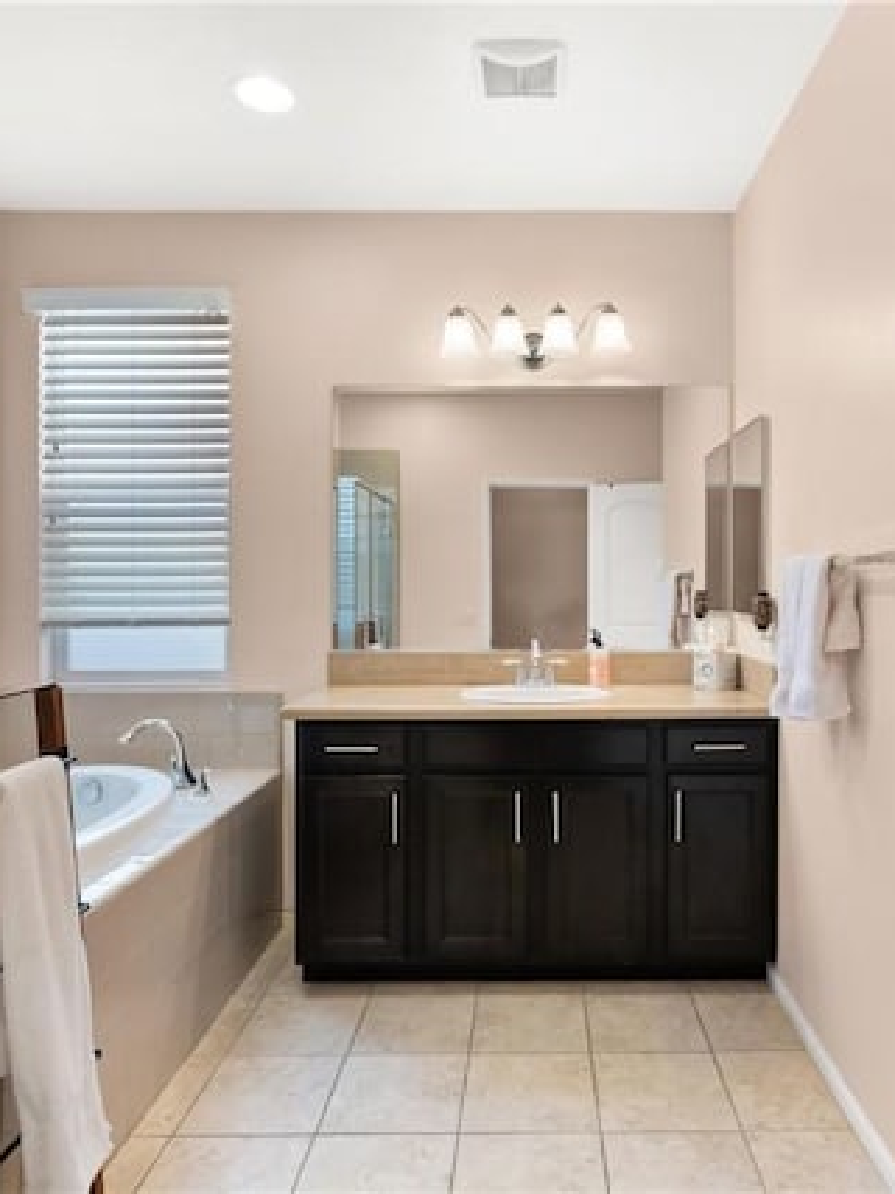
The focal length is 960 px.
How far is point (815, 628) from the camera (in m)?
2.11
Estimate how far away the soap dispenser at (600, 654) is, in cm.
336.5
